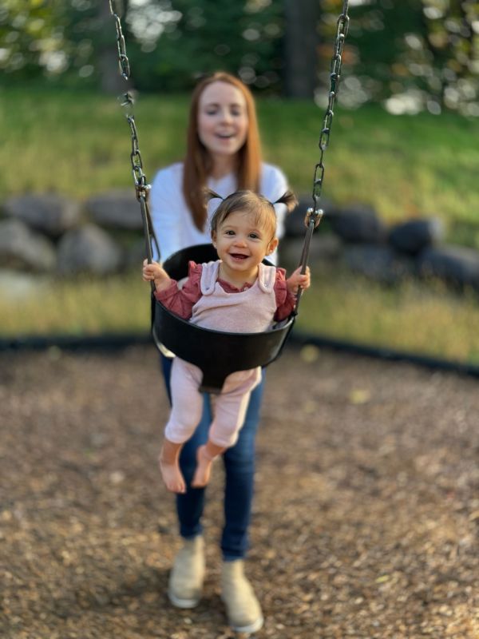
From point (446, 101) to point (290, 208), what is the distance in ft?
26.8

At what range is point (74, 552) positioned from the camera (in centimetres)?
284

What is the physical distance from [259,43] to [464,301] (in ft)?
15.2

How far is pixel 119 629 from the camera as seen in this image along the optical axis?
7.86ft

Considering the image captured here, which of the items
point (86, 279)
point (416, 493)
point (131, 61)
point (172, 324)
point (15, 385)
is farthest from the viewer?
point (131, 61)

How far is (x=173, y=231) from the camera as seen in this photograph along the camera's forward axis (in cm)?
237

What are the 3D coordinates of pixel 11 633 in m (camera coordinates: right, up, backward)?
(-0.74, -1.02, -2.33)

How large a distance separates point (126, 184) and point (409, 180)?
2564 millimetres

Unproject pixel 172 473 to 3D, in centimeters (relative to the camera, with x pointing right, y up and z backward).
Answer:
(-20, -46, -213)

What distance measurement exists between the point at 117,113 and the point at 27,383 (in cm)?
412

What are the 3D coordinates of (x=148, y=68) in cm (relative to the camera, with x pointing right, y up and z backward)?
(-107, 295, -844)

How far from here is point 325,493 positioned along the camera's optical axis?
3.35m

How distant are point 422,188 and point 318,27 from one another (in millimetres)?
3570

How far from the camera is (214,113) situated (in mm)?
2316

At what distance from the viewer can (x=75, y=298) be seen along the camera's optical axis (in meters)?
5.66

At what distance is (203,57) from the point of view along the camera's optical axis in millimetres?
8258

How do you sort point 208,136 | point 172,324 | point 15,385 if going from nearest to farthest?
point 172,324, point 208,136, point 15,385

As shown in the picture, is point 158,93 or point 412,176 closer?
point 412,176

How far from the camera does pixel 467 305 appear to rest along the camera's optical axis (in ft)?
17.8

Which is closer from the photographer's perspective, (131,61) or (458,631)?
(458,631)

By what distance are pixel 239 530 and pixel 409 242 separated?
4056 millimetres

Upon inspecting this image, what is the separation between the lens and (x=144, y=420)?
4.16m
